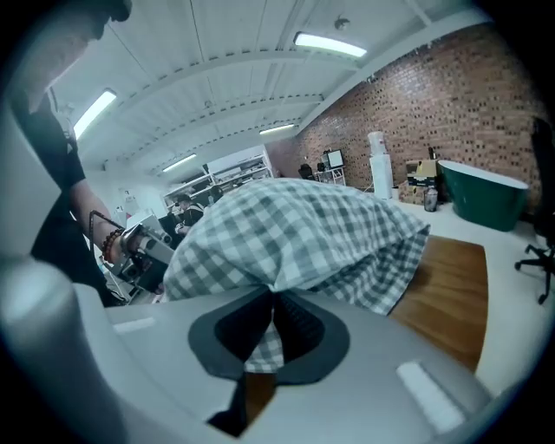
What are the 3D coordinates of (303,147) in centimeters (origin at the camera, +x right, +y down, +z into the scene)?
(97.8, -267.8, 458.4)

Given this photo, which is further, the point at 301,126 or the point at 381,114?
the point at 301,126

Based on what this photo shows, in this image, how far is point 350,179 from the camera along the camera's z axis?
3.108m

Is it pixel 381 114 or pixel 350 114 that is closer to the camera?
pixel 381 114

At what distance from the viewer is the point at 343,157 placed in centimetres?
303.1

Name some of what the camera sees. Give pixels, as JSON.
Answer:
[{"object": "pillowcase", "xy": [303, 233]}]

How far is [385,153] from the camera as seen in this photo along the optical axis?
1823 mm

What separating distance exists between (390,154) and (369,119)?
0.824m

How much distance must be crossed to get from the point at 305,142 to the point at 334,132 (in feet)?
5.004

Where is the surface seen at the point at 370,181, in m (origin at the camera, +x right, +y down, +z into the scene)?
(2.099, -0.836, 2.545)

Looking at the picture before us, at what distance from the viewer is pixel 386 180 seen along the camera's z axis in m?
1.874

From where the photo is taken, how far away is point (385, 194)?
1.963m

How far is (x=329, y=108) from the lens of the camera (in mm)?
2698

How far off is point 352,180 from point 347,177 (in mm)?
191

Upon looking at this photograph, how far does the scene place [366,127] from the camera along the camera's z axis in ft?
6.824

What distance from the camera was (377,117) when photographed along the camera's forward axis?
1.741 meters

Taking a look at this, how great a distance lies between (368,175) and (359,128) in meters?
1.052
